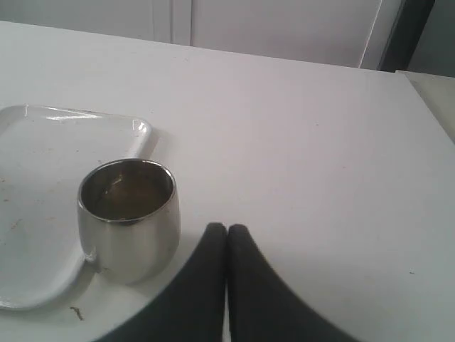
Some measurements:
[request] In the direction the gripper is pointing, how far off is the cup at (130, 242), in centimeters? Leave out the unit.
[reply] 11
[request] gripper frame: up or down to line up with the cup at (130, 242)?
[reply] down
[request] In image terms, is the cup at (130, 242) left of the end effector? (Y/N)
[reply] Y.
